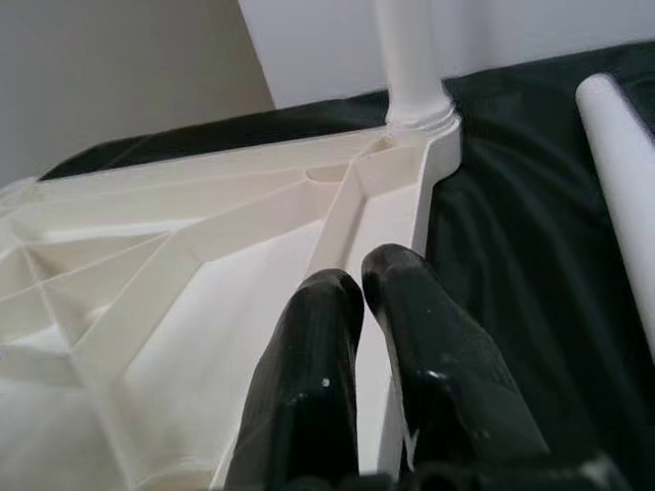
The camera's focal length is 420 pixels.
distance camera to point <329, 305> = 75 millimeters
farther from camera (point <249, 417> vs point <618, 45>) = point <618, 45>
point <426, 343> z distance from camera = 62 millimeters
